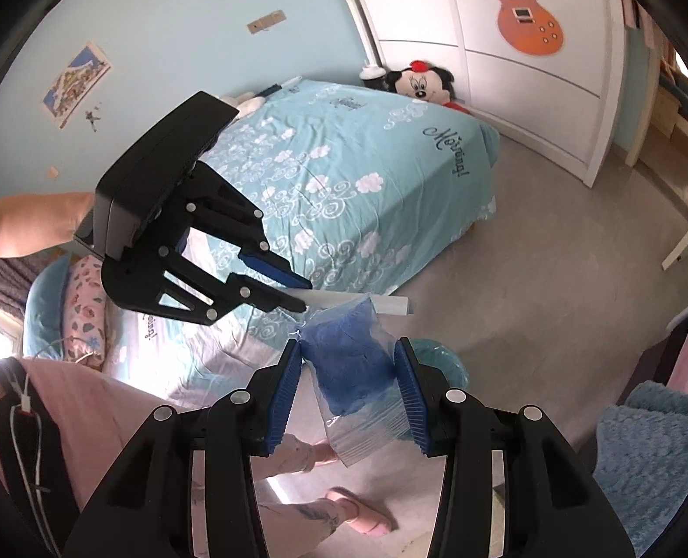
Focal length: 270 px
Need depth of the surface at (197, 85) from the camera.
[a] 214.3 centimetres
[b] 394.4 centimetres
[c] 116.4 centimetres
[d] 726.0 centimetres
[c]
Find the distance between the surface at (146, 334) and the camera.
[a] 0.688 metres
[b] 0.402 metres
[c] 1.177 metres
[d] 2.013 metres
[a]
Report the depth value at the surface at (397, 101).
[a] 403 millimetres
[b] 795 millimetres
[b]
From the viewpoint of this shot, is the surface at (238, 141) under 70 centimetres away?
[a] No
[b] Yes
[a]
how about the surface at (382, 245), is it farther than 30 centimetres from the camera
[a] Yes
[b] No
[a]
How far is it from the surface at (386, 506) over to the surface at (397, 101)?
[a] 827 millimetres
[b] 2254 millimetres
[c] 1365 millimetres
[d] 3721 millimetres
[c]
